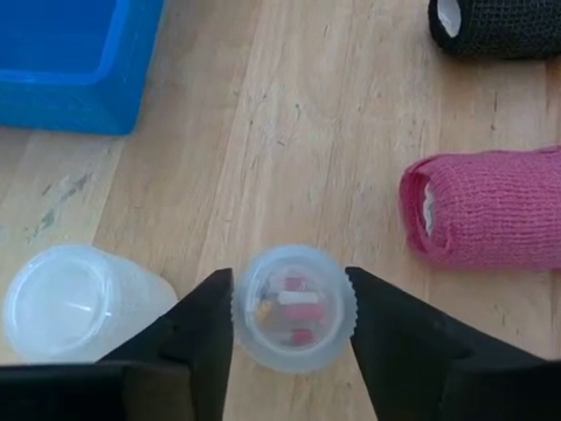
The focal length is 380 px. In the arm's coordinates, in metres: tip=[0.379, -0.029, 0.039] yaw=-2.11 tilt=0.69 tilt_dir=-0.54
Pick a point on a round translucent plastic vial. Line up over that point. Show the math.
Round translucent plastic vial: pixel (293, 306)
Spot straight below the gripper: (289, 280)
Gap right in the image: about 0.000 m
Gap up in the image: about -0.008 m
Image right, in the arm's axes = (cos(yaw), sin(yaw)) = (cos(-2.11), sin(-2.11)) = (-0.513, -0.858)
Image up, in the arm's axes = (-sin(yaw), cos(yaw)) = (0.858, -0.513)
Move = gap right * image right + gap up * image up = 0.000 * (-0.513, -0.858) + (-0.008) * (0.858, -0.513) = (-0.007, 0.004) m
New position = tip + move = (0.379, -0.029) + (-0.007, 0.004) = (0.372, -0.025) m
Distance to move = sqrt((-0.007)^2 + 0.004^2) = 0.008 m
Lined up before the move (within 0.02 m)? 0.008 < 0.02, so yes
